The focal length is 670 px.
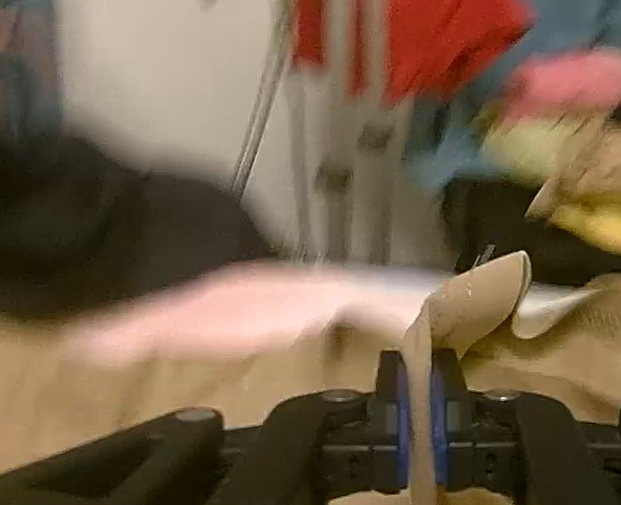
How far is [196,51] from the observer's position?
1.50 meters

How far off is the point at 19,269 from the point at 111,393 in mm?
97

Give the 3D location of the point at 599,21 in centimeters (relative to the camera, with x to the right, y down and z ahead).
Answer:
(53.8, -43.6, 111.9)

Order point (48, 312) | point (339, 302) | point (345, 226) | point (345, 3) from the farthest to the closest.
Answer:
point (345, 226) → point (345, 3) → point (339, 302) → point (48, 312)

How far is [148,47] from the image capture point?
1.52 metres

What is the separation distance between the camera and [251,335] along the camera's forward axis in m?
0.41

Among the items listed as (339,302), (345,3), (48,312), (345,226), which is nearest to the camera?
(48,312)

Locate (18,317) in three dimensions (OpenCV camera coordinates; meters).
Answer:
(-0.182, 0.042, 0.385)

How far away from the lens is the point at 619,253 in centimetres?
82.7

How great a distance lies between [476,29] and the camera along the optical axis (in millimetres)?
932

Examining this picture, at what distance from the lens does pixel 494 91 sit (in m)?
1.14

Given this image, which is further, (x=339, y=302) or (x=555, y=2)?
(x=555, y=2)

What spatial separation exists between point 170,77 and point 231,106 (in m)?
0.17

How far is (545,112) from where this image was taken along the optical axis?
1.04 meters

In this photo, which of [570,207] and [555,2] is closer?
[570,207]

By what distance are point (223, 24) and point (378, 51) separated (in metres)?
0.59

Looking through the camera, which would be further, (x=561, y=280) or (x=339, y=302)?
(x=561, y=280)

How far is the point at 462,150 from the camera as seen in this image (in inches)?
45.24

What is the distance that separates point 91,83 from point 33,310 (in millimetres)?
1355

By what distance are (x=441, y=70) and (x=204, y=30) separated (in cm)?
69.6

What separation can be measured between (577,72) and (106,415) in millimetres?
984

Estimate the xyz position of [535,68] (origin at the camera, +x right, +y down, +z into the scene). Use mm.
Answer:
(376, -311, 1053)

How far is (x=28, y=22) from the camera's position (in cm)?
151.8
